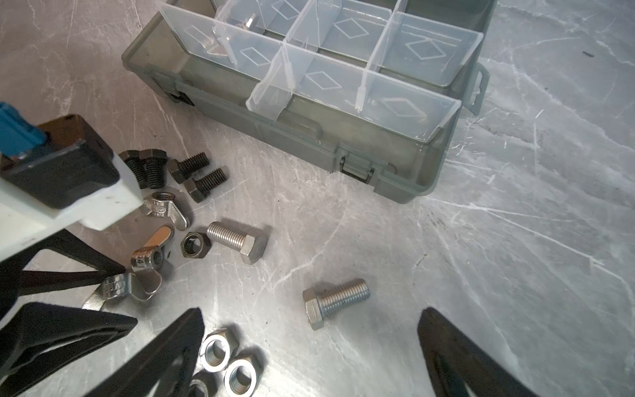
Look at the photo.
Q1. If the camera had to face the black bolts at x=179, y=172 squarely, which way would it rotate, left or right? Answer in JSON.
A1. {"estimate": "left"}

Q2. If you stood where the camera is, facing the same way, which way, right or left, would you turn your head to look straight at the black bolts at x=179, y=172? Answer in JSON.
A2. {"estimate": "left"}

